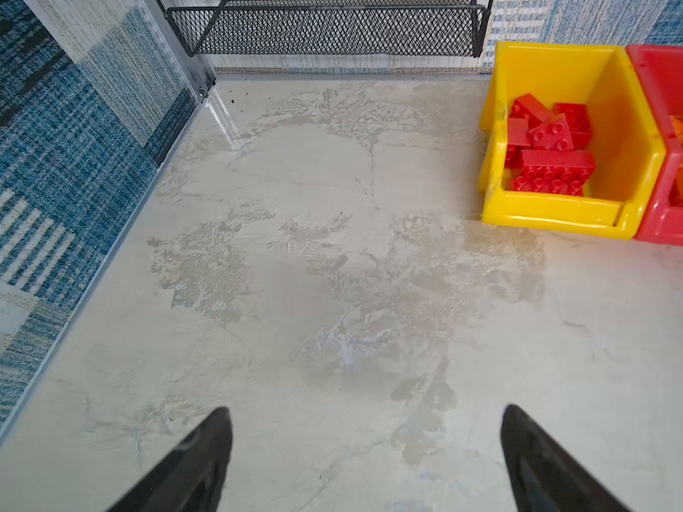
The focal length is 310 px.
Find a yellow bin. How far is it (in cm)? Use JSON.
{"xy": [588, 75], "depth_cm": 31.3}
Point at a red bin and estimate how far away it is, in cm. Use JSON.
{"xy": [682, 86], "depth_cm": 30.6}
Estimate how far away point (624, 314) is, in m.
0.249
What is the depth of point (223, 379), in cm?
25.0
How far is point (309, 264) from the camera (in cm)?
29.7
